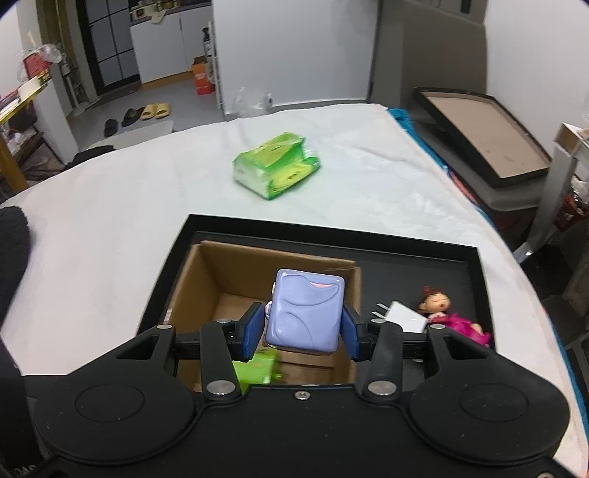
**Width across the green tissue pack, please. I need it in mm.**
88

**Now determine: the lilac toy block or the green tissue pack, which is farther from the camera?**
green tissue pack

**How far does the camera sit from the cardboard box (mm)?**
269

